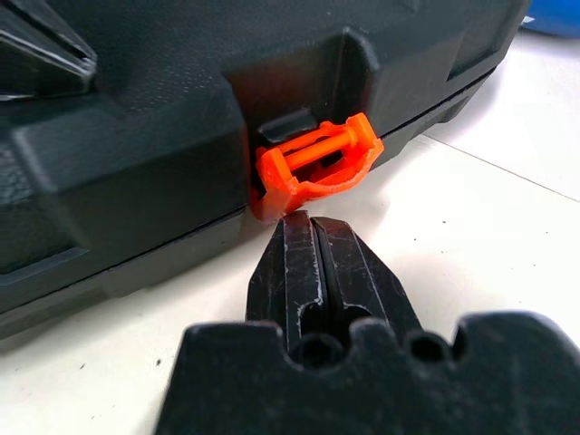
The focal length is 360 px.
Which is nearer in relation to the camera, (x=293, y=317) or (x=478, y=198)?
(x=293, y=317)

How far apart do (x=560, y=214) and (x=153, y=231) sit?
156 mm

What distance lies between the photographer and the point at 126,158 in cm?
6.6

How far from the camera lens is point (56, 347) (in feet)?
0.350

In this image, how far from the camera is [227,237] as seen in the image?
10.7cm

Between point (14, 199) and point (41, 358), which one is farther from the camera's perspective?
point (41, 358)

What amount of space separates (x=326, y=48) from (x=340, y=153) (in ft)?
0.094

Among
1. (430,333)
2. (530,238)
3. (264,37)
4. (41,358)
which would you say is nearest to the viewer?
(430,333)

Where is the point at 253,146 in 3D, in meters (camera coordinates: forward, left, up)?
(0.094, 0.009, 0.018)

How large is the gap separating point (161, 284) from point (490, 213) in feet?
0.421

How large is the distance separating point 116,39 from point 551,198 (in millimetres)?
168

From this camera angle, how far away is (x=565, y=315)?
0.120 meters

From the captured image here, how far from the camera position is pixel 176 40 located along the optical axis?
0.079 meters

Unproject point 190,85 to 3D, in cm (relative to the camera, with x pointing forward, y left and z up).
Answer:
(7.2, 2.0, 2.6)

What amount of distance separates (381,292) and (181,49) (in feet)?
0.217

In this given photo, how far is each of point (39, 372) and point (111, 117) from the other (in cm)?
8.4

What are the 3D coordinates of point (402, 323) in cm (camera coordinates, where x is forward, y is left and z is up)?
(6.3, -2.1, -1.9)

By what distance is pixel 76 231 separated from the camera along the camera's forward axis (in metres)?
0.071

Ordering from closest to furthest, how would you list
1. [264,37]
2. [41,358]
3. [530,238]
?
[264,37]
[41,358]
[530,238]

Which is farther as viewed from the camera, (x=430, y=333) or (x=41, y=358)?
(x=41, y=358)

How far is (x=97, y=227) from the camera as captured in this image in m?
0.073

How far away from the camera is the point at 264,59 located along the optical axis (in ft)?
0.265

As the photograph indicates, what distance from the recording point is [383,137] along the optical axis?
11.8cm
